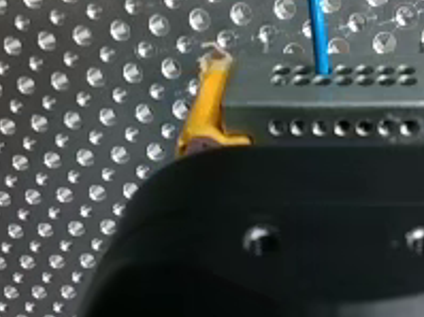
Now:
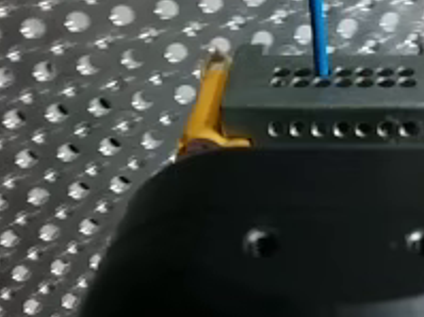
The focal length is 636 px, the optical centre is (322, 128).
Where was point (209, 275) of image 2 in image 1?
on the gripper
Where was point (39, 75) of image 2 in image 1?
out of view
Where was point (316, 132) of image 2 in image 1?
moved
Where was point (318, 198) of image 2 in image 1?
on the gripper
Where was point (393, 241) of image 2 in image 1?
on the gripper
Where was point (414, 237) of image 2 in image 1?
on the gripper
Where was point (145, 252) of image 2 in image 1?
on the gripper
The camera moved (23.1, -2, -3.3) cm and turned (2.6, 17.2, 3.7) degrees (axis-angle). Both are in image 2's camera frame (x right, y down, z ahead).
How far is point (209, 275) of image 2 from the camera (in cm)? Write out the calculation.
Same point in image 1: it moves with the camera, so can't triangulate
Depth by eye ≈ 7.1 cm
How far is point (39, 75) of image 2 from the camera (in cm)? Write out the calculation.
Same point in image 1: out of view, so can't triangulate
Depth by eye ≈ 29.7 cm
